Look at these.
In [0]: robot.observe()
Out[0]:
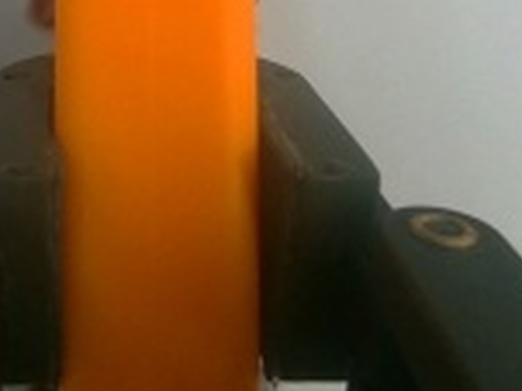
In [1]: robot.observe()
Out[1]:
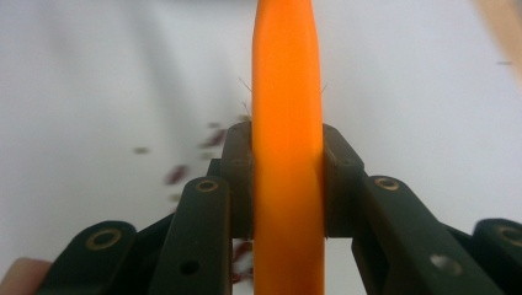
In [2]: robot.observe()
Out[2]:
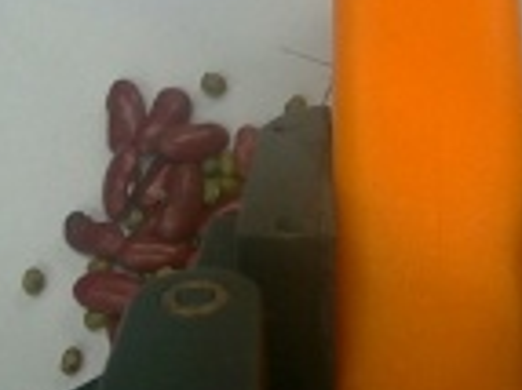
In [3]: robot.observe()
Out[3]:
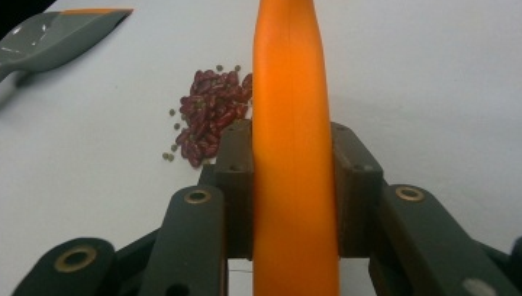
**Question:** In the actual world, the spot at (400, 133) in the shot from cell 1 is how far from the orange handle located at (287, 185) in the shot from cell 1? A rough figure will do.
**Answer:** 0.20 metres

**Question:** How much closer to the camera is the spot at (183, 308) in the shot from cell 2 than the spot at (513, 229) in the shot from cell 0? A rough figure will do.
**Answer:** 0.11 metres

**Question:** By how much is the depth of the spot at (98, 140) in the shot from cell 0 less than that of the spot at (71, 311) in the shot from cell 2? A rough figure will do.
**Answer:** 0.11 metres

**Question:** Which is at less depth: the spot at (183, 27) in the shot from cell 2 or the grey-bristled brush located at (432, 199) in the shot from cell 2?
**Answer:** the grey-bristled brush located at (432, 199) in the shot from cell 2

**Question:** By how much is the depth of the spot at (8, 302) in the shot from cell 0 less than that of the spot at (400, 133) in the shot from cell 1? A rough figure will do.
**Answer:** 0.17 metres

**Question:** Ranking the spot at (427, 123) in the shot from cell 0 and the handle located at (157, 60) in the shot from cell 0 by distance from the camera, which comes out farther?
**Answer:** the spot at (427, 123) in the shot from cell 0

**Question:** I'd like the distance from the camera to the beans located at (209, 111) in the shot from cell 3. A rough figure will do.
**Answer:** 0.25 metres

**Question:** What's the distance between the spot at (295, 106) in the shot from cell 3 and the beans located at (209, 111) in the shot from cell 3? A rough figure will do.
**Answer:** 0.18 metres

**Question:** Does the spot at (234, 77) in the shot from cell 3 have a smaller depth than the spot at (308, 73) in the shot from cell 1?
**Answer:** no

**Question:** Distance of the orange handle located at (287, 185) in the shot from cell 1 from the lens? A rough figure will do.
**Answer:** 0.07 metres

